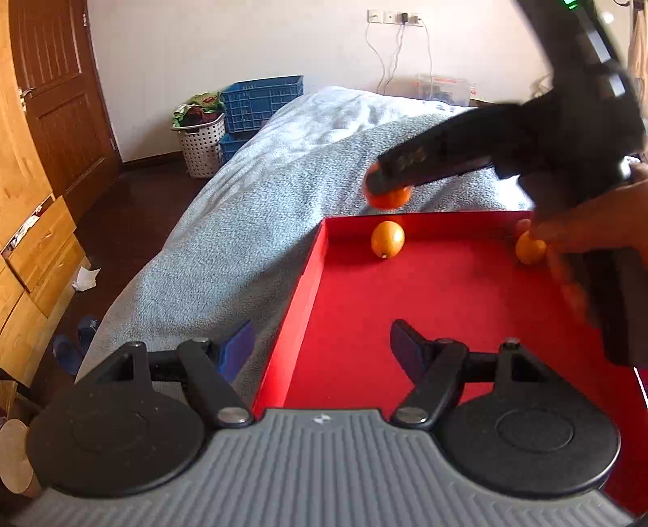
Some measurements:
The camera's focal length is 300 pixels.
If you measured from the camera, how much farther would the surface at <464, 14> be than the red tray @ <425, 292>? Give it in millimeters. A rough figure will do. Answer in JSON.

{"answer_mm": 1056}

Where in the image do you see a yellow-orange fruit, and how far from the camera (in millimeters)? Answer in JSON.

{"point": [388, 239], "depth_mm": 287}

Depth of the laundry basket @ <201, 140> from the viewer? Give it in millimeters. A rough figure will do. Answer in JSON.

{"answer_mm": 1542}

